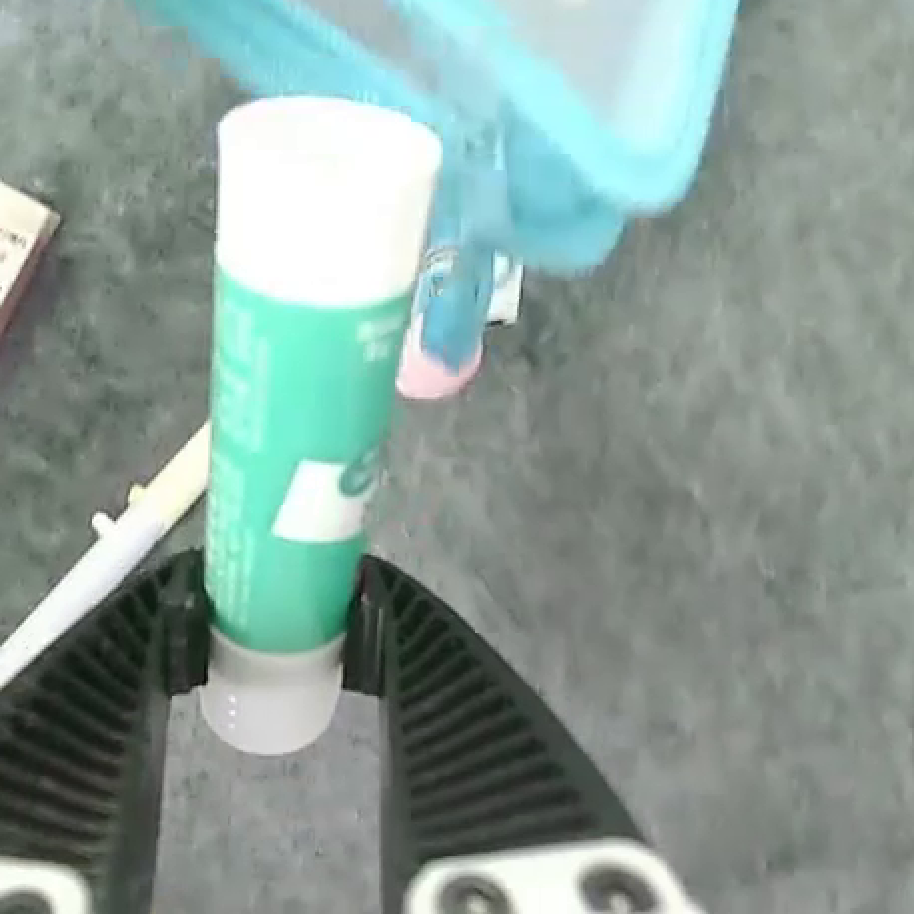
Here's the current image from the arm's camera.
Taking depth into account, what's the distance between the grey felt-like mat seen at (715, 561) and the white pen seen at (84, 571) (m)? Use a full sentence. As the crow flies, the grey felt-like mat seen at (715, 561) to the white pen seen at (84, 571) is 0.176 metres.
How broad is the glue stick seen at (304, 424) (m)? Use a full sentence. In reality, the glue stick seen at (304, 424) is 0.021 metres wide.
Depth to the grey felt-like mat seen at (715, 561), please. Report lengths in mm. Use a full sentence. The grey felt-like mat seen at (715, 561) has a depth from the camera of 258 millimetres.
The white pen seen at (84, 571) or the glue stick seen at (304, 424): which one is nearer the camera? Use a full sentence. Measured from the camera, the closer of the white pen seen at (84, 571) and the glue stick seen at (304, 424) is the glue stick.
